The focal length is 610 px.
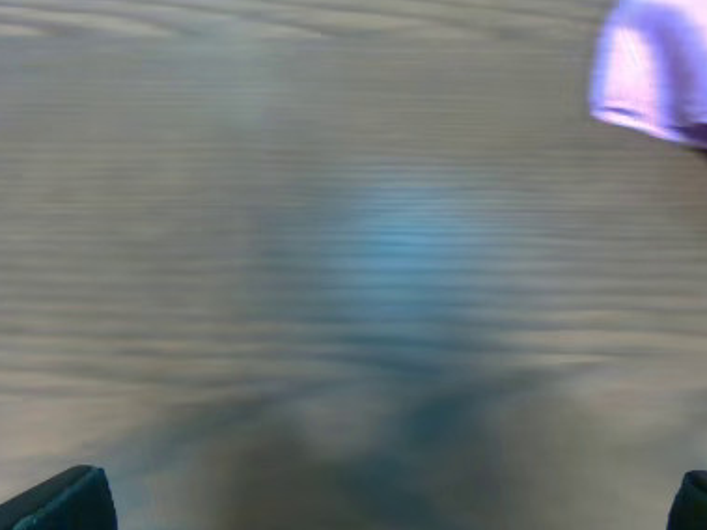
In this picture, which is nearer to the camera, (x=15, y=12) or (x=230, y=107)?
(x=230, y=107)

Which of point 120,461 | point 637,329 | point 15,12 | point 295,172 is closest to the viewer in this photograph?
point 120,461

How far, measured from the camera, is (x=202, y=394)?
211 millimetres

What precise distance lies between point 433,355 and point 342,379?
35 mm

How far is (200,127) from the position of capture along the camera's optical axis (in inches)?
10.69

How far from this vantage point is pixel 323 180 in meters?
0.261

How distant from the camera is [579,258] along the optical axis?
0.813 ft

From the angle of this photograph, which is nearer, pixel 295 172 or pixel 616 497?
pixel 616 497

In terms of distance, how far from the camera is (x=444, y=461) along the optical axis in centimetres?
20.3

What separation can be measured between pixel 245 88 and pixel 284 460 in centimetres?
17.0

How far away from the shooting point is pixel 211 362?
21.7cm

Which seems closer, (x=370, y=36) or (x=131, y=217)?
(x=131, y=217)

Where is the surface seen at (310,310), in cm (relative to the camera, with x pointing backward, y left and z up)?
(-23.0, 1.6, -1.7)

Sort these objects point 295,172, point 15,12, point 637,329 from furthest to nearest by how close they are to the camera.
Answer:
point 15,12, point 295,172, point 637,329

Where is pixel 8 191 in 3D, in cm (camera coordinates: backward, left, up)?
(-25.0, 13.8, 2.9)

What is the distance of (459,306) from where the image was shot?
233 millimetres

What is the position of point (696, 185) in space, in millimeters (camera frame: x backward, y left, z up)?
(-272, -159, 37)

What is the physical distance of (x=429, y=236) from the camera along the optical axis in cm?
24.9

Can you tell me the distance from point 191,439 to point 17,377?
0.064m

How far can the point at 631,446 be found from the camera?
8.21 inches

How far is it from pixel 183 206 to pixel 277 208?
0.123 feet

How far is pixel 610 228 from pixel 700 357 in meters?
0.064

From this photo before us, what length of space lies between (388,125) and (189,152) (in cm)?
8.9
